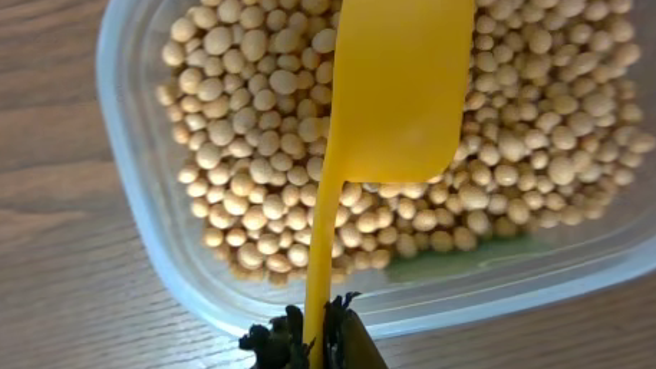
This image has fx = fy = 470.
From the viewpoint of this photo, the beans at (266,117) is 13.3 cm away.
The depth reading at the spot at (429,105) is 11.8 cm.
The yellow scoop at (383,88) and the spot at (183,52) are 5.9 cm apart.
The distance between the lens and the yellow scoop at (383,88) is 11.5 cm.
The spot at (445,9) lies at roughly 11.4 cm from the camera.
